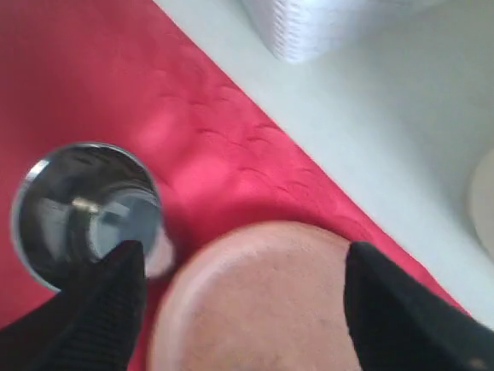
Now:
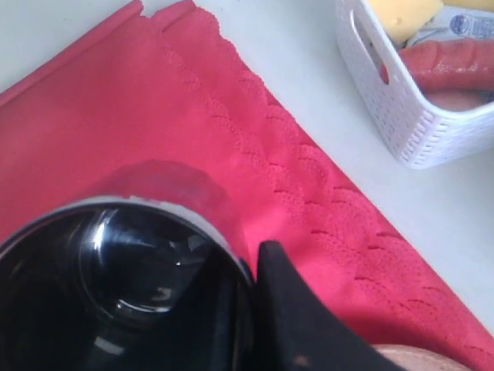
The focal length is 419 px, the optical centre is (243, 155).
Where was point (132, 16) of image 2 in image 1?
out of view
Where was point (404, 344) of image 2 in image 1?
[282, 220]
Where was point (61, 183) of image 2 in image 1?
out of view
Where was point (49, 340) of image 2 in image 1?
out of view
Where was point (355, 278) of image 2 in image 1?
[239, 169]
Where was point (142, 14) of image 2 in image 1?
out of view
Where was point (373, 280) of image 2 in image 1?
[254, 169]
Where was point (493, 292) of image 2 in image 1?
[361, 167]
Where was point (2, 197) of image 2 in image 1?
out of view
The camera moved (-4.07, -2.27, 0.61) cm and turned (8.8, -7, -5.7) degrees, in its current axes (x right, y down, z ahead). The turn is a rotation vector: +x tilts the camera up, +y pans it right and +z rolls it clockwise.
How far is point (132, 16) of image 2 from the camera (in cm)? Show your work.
Match in image 1: out of view, so can't triangulate
Depth ≈ 34.7 cm
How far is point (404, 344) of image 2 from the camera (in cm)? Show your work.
Match in image 1: (282, 220)
Lens distortion: small
With the camera's turn undone = (282, 220) rotated by (-8.8, 7, 5.7) degrees = (327, 296)
Shift in x = 327 − 404 = -77 px
Pixels from centre = 327 − 243 = 84 px
Depth = (focal length × move right − pixels from centre × move ahead) ÷ shift = (419 × (-4.07) − 84 × 0.61) ÷ (-77) = (-1705.33 − 51.24) ÷ (-77) = -1756.57 ÷ (-77) = 22.8 cm
